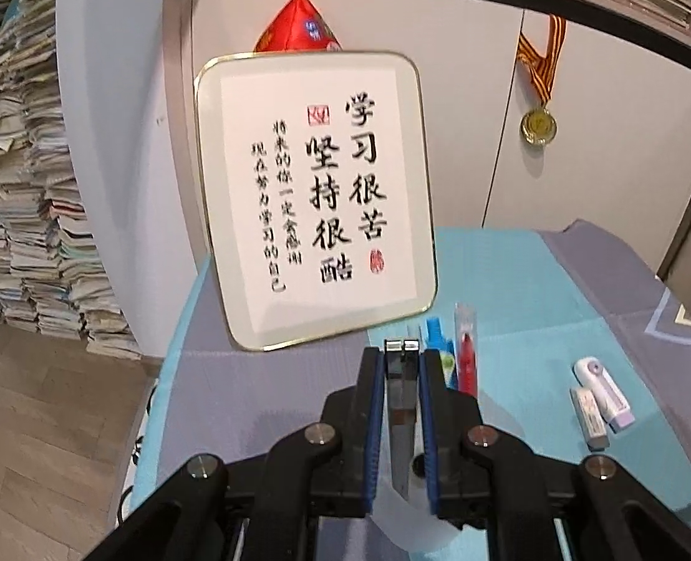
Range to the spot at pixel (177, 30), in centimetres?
45.8
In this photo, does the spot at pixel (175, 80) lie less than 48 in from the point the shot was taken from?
yep
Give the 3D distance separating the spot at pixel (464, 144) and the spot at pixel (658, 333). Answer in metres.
0.424
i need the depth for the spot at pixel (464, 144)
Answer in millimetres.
585
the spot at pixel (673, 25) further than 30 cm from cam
yep
